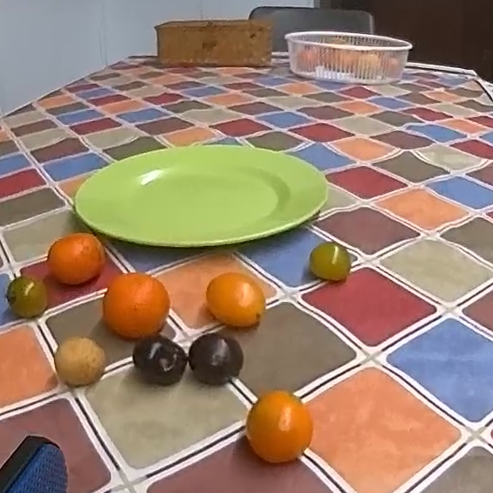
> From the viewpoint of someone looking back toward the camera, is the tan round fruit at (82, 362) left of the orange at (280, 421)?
No
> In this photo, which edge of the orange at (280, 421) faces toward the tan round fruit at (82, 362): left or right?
Left
